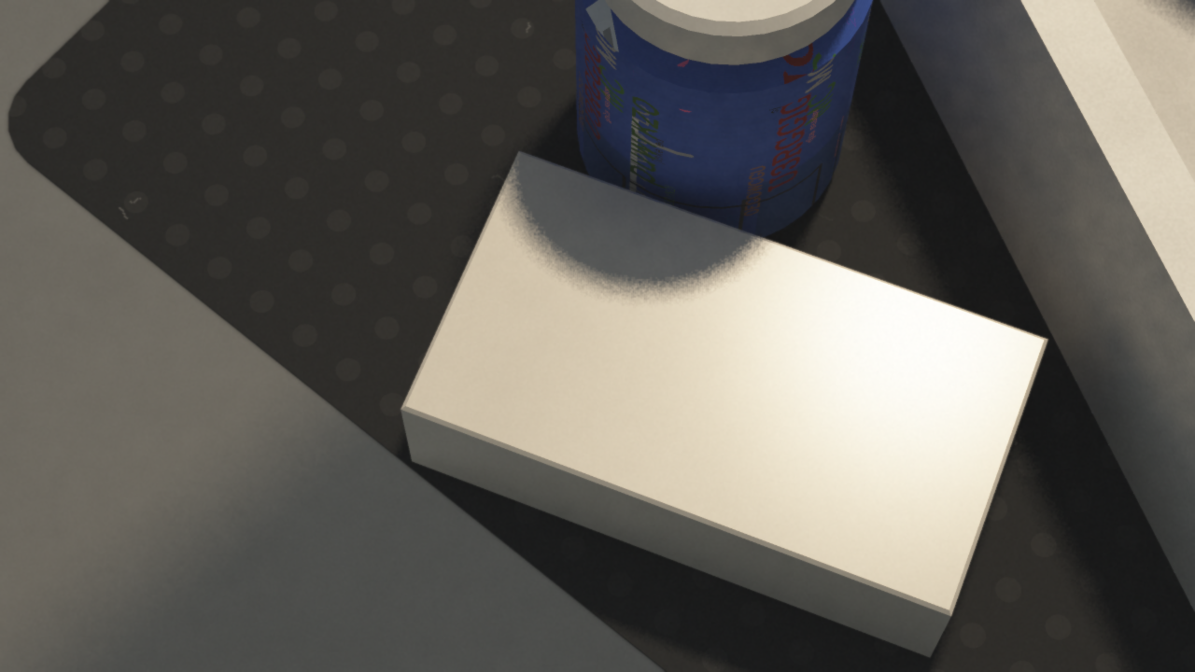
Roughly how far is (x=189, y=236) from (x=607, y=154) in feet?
0.325

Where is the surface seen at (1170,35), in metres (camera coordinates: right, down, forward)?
(0.134, -0.070, 0.550)

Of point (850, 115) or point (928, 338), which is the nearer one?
point (928, 338)

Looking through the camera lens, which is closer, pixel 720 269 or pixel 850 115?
pixel 720 269

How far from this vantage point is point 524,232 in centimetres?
49.7

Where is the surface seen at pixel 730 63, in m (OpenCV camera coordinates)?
(0.026, -0.052, 0.454)

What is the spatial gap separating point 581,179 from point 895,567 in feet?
0.348

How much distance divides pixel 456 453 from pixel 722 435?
57 millimetres

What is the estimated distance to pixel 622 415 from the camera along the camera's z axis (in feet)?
1.580

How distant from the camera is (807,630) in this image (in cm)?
49.9

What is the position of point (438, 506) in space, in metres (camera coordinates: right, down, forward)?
(-0.097, 0.104, 1.444)

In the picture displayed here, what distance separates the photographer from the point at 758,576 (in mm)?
491

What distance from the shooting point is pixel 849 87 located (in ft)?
1.610

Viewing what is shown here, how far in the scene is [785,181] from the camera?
505 millimetres

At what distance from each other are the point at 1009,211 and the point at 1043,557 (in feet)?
0.253

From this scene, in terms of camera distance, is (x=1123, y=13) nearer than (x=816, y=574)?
No

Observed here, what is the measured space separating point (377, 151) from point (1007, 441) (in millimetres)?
161

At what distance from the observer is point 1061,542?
0.507 meters

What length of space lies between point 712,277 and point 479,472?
65mm

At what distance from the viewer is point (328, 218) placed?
536mm

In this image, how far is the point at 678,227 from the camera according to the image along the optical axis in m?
0.498
